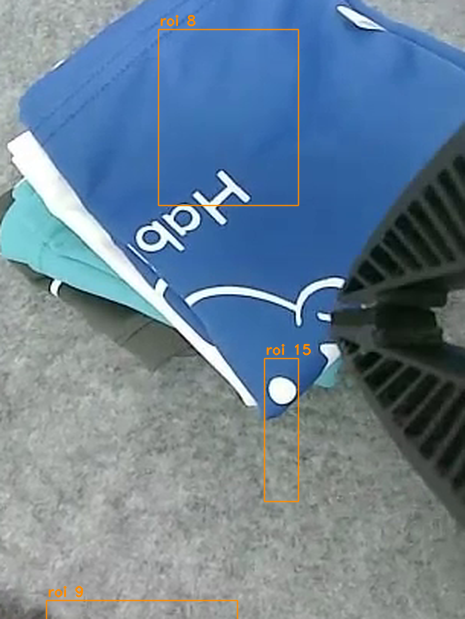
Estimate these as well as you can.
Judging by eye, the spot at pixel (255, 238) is 27.5 cm from the camera.
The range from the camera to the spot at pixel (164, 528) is 29.8 cm.
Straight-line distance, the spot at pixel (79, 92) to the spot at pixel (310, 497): 19.7 cm.
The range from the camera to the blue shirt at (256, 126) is 28.3 cm.
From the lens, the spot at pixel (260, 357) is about 26.4 cm away.
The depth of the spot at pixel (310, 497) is 29.6 cm.
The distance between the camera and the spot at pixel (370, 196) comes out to 26.3 cm.
